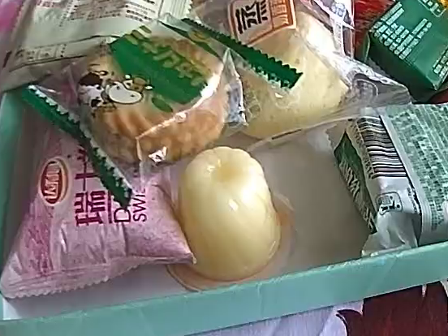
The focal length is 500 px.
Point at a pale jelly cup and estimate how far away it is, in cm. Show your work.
Position in the image: (229, 206)
Edge pixels: (181, 230), (272, 198)
Size in the image = √((272 − 181)² + (230 − 198)²) = 96 px
True size ≈ 3.0 cm
Depth = focal length × true size ÷ size in the image = 500 × 3.0 ÷ 96 = 15.6 cm
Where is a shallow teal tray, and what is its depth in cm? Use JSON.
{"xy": [199, 316], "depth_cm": 14.8}
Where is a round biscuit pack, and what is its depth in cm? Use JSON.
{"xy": [152, 96], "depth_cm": 14.5}
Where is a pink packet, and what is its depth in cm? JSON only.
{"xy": [87, 226], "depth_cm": 14.4}
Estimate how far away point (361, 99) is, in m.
0.182
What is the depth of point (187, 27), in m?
0.162
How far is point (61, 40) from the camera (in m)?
0.177
